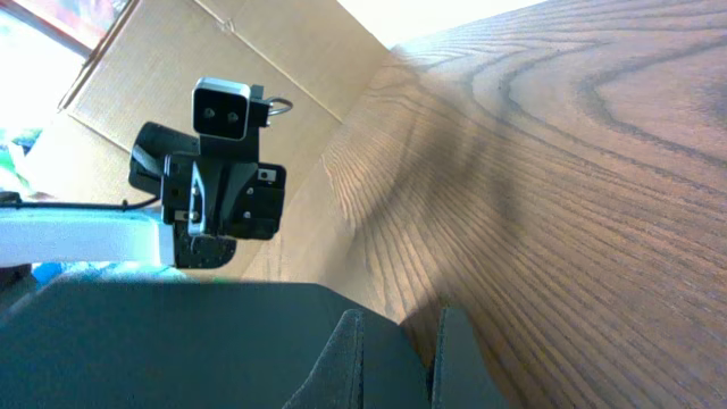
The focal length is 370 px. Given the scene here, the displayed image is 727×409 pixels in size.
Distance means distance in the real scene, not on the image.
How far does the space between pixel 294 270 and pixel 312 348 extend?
0.441 m

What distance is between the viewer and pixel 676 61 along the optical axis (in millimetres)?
219

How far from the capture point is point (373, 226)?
473mm

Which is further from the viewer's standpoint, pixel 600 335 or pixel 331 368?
pixel 600 335

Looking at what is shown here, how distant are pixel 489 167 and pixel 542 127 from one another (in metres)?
0.054

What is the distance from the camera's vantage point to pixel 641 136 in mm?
213

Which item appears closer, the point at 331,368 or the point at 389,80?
the point at 331,368

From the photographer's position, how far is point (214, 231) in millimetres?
254

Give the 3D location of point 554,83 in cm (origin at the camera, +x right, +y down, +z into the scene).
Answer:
(16.4, -10.0, 30.8)

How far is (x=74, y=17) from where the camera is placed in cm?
81.1

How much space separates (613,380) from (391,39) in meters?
0.914

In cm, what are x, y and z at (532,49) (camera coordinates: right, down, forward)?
(17.2, -15.3, 36.5)

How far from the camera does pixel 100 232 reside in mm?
371

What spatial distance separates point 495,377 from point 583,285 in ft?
0.238

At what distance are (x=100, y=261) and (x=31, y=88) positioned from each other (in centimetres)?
74.4

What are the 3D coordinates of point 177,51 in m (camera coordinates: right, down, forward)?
(-0.427, -0.354, 0.856)

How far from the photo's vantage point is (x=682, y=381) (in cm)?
14.4

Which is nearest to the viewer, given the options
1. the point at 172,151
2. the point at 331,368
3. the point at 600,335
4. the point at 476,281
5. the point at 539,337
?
the point at 331,368

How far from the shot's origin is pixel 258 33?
87.9 centimetres

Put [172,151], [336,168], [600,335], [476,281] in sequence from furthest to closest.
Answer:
[336,168]
[172,151]
[476,281]
[600,335]

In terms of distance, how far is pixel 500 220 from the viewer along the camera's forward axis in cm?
27.9

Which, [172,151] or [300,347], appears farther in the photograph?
[172,151]

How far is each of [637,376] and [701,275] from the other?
51mm
